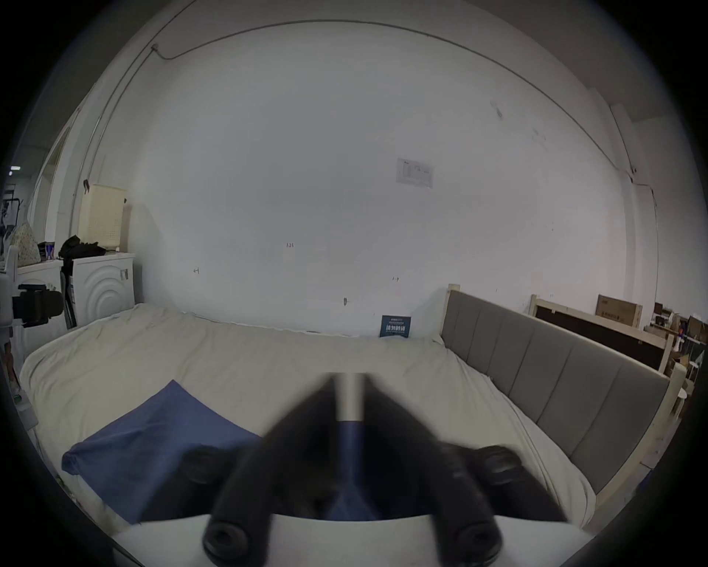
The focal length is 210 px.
From the spot at pixel (x=423, y=154), how far is the spot at pixel (x=371, y=121)? Use centimetres.
approx. 38 centimetres
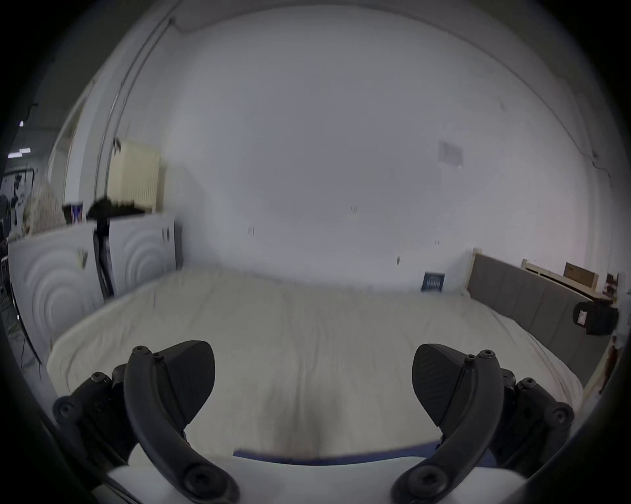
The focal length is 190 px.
From the spot at pixel (x=173, y=140), how far is the spot at pixel (x=431, y=200)? Use centimetres.
approx. 205 centimetres
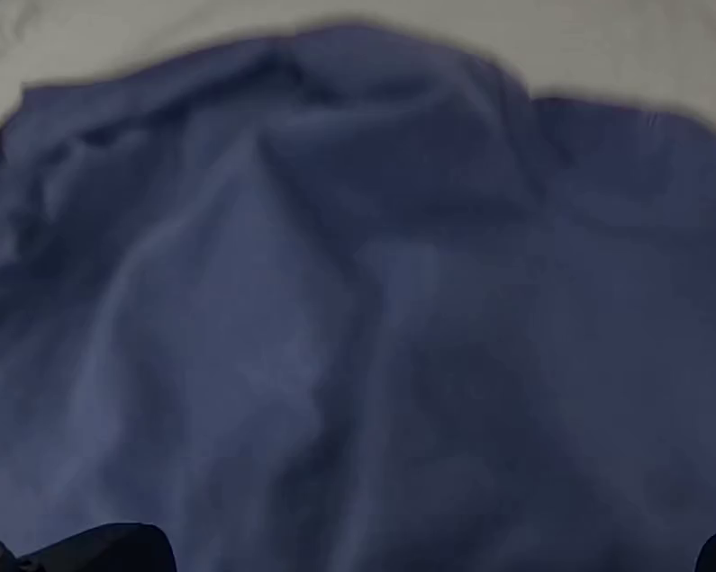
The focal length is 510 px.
From the spot at pixel (x=31, y=509), how far is the spot at pixel (x=530, y=520)? Use centimetres.
approx. 15 centimetres
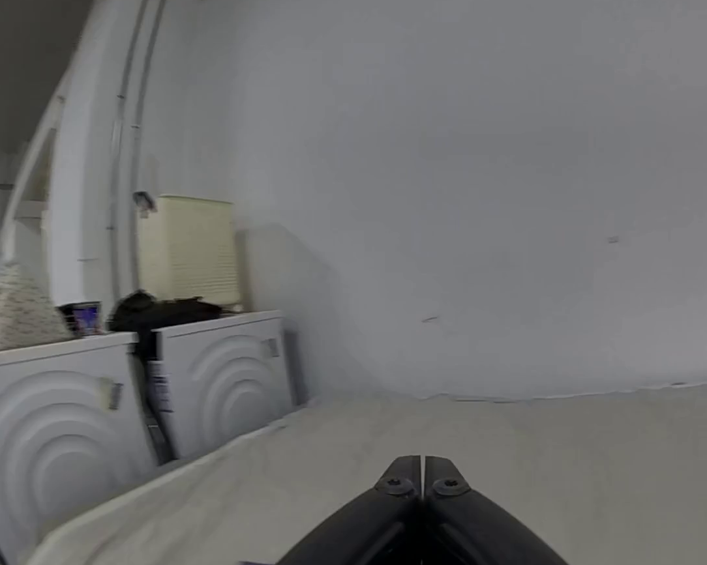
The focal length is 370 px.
From the spot at pixel (x=304, y=329), how far is the spot at pixel (x=236, y=187)? Use centimetres.
approx. 80 centimetres
